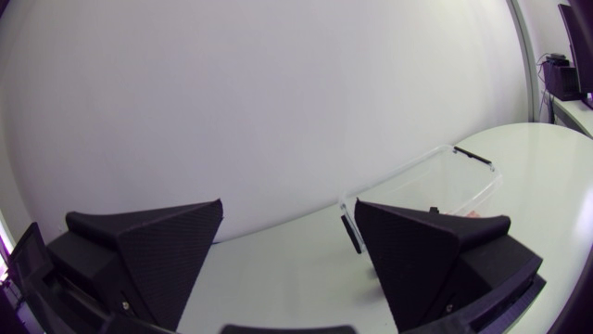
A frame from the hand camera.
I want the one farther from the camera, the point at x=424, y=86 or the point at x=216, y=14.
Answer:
the point at x=424, y=86
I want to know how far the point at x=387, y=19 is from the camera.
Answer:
approx. 20.8 inches
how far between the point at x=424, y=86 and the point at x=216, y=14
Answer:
approx. 28.2 inches
